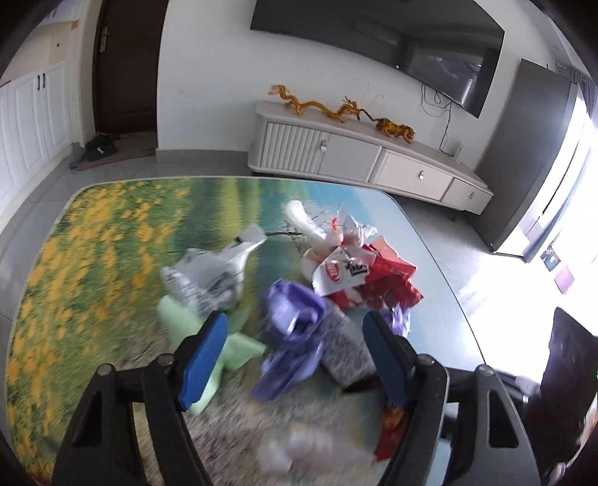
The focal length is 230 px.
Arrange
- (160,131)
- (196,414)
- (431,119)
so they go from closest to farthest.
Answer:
1. (196,414)
2. (160,131)
3. (431,119)

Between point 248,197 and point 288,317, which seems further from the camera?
point 248,197

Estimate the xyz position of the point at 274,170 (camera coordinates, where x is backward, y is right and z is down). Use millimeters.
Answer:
(-1065, -103, -394)

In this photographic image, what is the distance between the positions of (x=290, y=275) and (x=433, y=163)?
1.309 meters

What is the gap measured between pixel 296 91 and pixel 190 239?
3.716ft

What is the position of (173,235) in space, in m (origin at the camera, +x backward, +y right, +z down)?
(-0.238, -0.141, -0.019)

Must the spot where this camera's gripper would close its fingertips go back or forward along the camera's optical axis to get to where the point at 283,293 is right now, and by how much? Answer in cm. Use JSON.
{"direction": "forward", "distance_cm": 2.5}

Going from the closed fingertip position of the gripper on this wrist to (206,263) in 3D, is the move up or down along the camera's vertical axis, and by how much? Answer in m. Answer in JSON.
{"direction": "up", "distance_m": 0.026}

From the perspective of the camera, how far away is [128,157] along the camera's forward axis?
3.865 ft

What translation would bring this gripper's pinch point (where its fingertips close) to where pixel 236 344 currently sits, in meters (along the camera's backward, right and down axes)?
(-0.007, -0.039, 0.025)

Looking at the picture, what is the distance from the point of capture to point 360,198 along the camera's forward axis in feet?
1.231

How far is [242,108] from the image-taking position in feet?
3.413

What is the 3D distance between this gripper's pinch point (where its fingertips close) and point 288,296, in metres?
0.028

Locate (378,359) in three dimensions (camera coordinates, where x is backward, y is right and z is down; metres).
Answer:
(-0.090, 0.037, 0.048)

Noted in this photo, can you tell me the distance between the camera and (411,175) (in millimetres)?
1165

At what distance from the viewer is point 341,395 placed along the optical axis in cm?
16.1

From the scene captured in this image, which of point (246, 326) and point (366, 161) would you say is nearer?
point (246, 326)

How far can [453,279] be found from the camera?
1024 millimetres

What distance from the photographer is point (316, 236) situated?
0.770 ft

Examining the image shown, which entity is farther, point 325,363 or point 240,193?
point 240,193

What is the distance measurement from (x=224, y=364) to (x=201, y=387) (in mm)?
79

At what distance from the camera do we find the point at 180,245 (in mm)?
231

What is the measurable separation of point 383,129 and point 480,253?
1.140 metres

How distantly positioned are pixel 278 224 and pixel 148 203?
18.6 centimetres

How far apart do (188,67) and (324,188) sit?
3.712ft

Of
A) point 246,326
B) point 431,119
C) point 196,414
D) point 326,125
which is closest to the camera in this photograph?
point 196,414

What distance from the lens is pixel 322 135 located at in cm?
94.8
